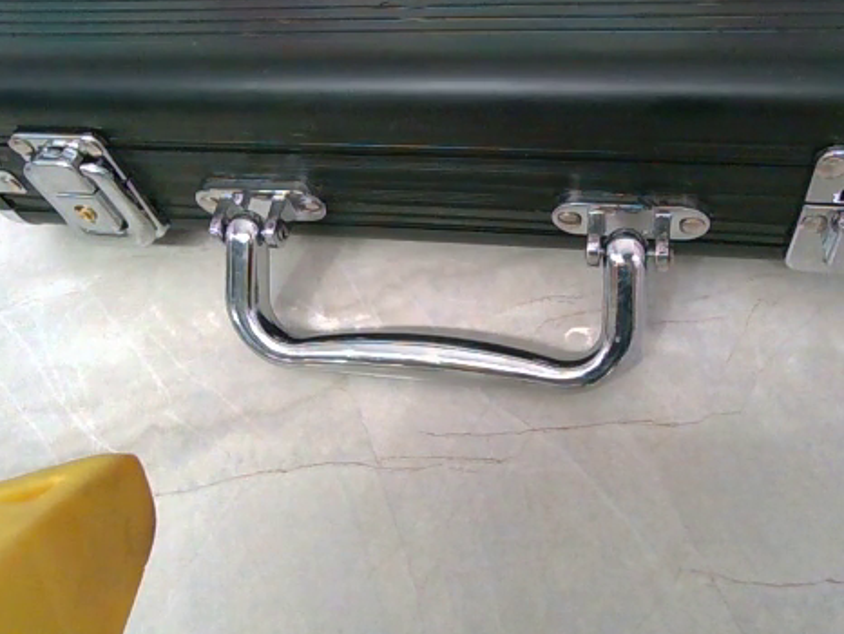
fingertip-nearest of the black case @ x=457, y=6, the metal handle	the metal handle
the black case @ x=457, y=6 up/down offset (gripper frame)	0.044 m up
